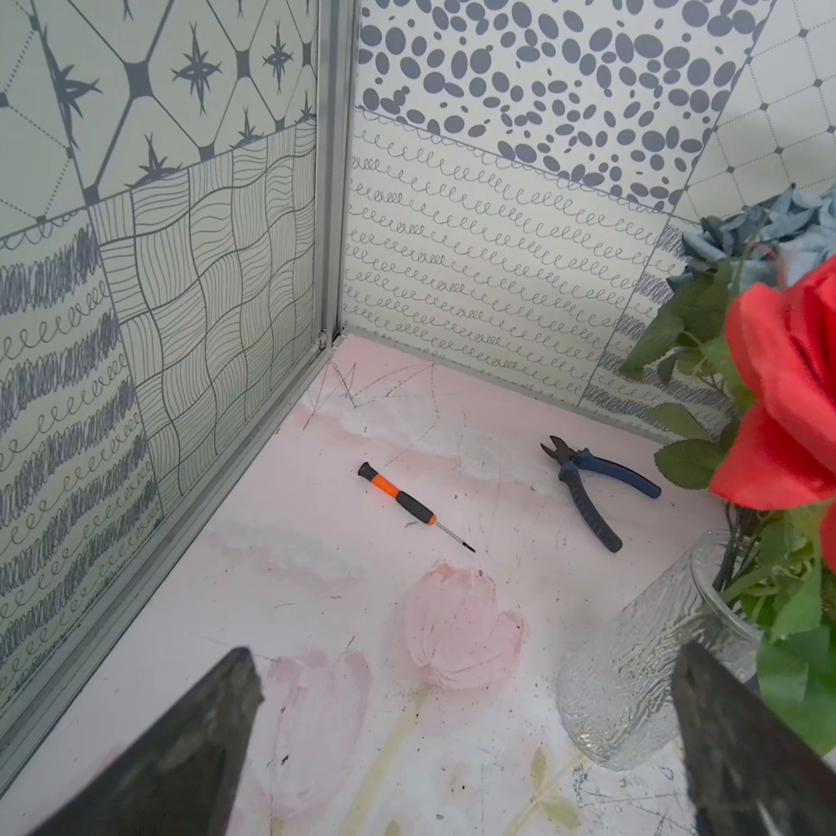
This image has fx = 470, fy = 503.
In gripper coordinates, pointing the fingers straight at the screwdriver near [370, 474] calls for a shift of 0.100 m left and 0.194 m down.
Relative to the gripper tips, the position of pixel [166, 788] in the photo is lower.
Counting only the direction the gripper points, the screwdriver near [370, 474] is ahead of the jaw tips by 0.347 m.
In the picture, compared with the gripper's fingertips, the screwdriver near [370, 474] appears higher.
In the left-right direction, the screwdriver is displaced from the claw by 0.100 m left.
